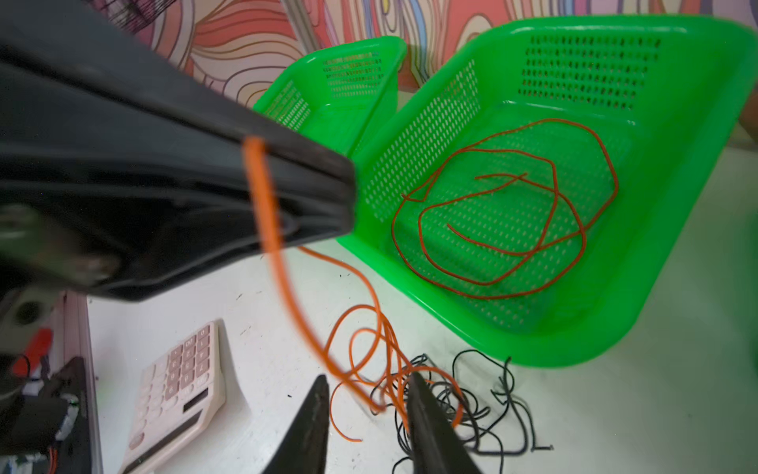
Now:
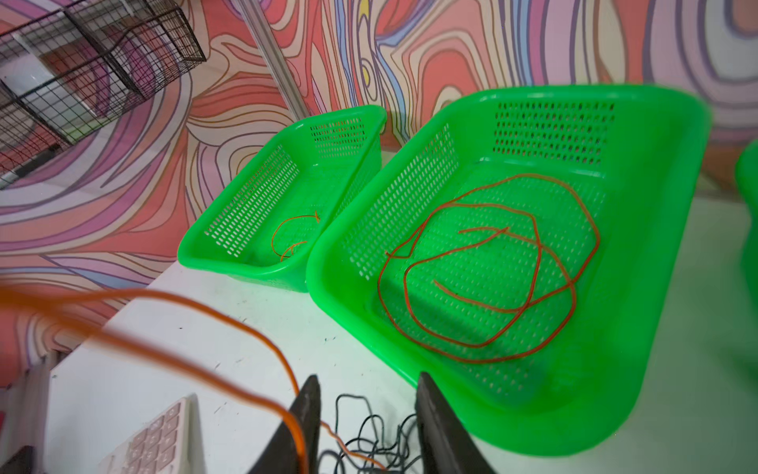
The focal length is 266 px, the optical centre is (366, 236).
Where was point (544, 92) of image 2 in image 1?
[584, 25]
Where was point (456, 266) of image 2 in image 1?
[469, 212]
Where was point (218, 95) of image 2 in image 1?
[223, 21]
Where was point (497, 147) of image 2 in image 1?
[523, 89]
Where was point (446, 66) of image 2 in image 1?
out of view
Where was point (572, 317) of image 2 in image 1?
[579, 261]
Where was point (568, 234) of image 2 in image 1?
[586, 183]
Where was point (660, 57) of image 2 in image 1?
out of view
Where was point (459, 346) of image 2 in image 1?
[467, 284]
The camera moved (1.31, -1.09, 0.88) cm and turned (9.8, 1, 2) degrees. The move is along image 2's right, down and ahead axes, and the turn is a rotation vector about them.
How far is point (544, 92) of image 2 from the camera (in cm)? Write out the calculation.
Same point in image 1: (584, 25)
Lens distortion: small, but non-square pixels can throw off triangulation
Estimated depth: about 34.5 cm
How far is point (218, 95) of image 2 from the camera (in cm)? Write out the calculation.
Same point in image 1: (223, 21)
Lens distortion: small, but non-square pixels can throw off triangulation
Estimated depth: about 61.7 cm
